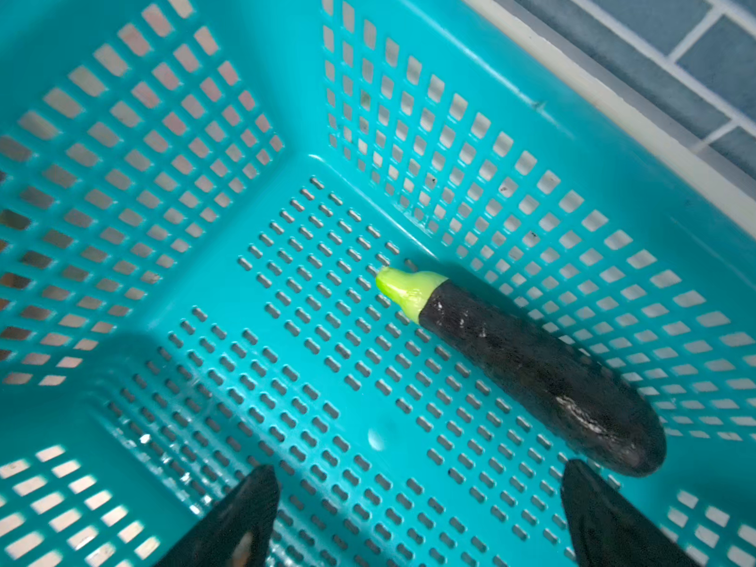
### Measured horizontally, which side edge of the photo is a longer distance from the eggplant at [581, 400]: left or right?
left

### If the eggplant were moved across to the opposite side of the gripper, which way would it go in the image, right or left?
left

